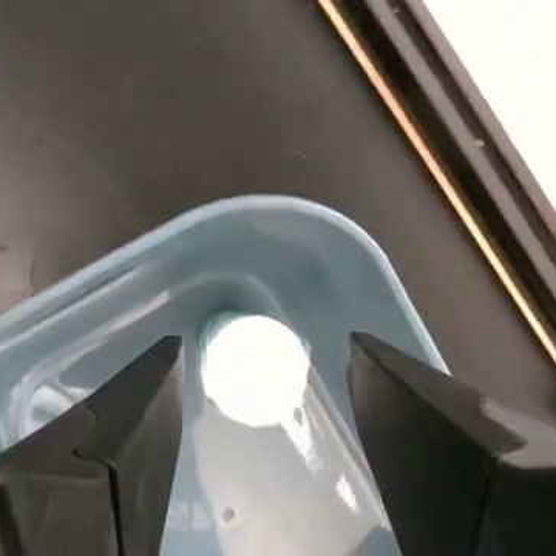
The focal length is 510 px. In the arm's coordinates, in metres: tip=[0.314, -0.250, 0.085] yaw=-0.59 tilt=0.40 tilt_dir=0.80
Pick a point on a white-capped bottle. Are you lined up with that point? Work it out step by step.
White-capped bottle: at (252, 366)
Where the gripper would land: (261, 350)
Gap right in the image: about -0.003 m
Gap up in the image: about -0.004 m
Image right, in the arm's axes = (cos(yaw), sin(yaw)) = (cos(-0.59), sin(-0.59)) = (0.831, -0.556)
Image up, in the arm's axes = (-sin(yaw), cos(yaw)) = (0.556, 0.831)
Move = gap right * image right + gap up * image up = -0.003 * (0.831, -0.556) + (-0.004) * (0.556, 0.831) = (-0.005, -0.002) m
Goal = tip + move = (0.314, -0.250) + (-0.005, -0.002) = (0.309, -0.252) m
Distance to move = sqrt((-0.005)^2 + (-0.002)^2) = 0.005 m
Lined up (within 0.02 m)? 0.005 < 0.02, so yes
